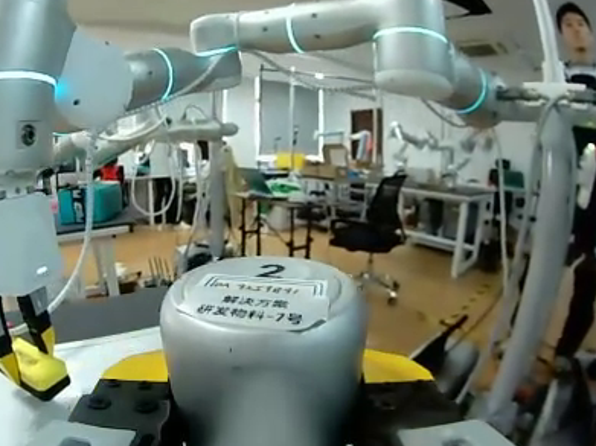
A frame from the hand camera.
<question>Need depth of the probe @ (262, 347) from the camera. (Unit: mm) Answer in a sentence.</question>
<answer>The probe @ (262, 347) sits 60 millimeters from the camera.</answer>
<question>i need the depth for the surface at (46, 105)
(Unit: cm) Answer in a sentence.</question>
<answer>In camera coordinates, the surface at (46, 105) has a depth of 19.0 centimeters.</answer>
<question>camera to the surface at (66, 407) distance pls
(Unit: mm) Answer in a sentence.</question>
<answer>The surface at (66, 407) sits 246 millimeters from the camera.</answer>
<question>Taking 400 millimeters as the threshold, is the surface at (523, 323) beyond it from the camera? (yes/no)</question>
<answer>yes</answer>
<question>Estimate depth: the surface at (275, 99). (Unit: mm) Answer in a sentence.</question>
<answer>From the viewpoint of this photo, the surface at (275, 99) is 4937 millimeters away.</answer>
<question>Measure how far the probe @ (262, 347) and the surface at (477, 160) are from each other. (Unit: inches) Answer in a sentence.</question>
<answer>The distance separating the probe @ (262, 347) and the surface at (477, 160) is roughly 199.7 inches.</answer>
